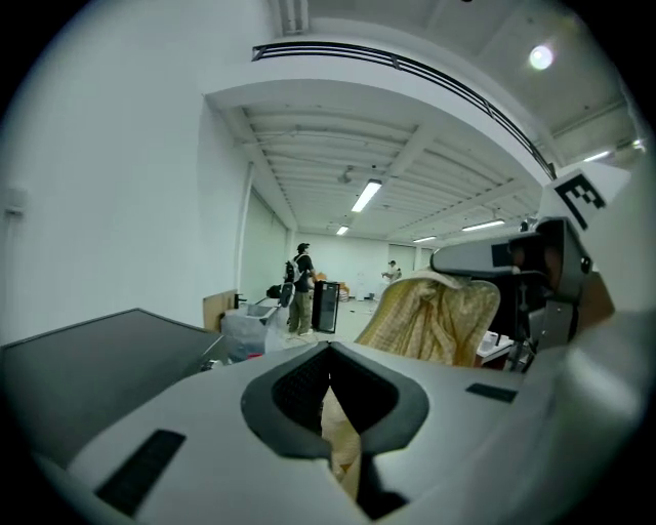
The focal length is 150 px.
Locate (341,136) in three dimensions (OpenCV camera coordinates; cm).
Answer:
(17.6, -160.5, 159.3)

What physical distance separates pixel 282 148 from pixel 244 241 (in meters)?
1.581

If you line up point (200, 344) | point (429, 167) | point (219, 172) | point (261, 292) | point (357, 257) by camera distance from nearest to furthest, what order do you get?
point (200, 344) < point (219, 172) < point (429, 167) < point (261, 292) < point (357, 257)

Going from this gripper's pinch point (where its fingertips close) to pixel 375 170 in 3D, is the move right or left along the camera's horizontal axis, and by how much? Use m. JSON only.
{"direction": "right", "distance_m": 0.783}

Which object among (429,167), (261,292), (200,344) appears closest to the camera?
(200,344)

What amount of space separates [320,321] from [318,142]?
3.199 metres

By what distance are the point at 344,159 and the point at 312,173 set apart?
724mm

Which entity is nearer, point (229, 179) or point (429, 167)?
point (229, 179)

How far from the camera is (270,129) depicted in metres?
1.482

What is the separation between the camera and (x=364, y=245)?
5814mm

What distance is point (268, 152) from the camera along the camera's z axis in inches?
75.84

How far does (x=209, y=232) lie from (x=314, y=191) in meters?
2.559

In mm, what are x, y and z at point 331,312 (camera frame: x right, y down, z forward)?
(84, 982, 3219)

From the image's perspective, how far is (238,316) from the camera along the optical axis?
1.447 m

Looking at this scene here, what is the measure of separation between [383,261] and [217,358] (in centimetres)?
596.1

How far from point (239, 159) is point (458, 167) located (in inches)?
120.71

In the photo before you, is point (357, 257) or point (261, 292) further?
point (357, 257)

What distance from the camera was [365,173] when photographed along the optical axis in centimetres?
238.8

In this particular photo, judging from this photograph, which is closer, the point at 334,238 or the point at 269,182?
the point at 269,182

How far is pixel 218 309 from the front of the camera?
1.441 meters

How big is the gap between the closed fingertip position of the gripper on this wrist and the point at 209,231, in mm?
1667

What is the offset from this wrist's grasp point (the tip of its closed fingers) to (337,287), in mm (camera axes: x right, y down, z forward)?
(203, 398, 3108)

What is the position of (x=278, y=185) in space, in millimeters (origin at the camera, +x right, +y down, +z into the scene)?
(-1040, -1713, 2976)

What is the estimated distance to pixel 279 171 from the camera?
2484 mm

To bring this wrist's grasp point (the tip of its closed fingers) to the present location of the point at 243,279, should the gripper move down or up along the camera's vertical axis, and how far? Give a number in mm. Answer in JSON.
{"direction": "down", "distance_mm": 177}

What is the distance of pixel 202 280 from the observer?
1.204m

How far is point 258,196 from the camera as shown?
9.194ft
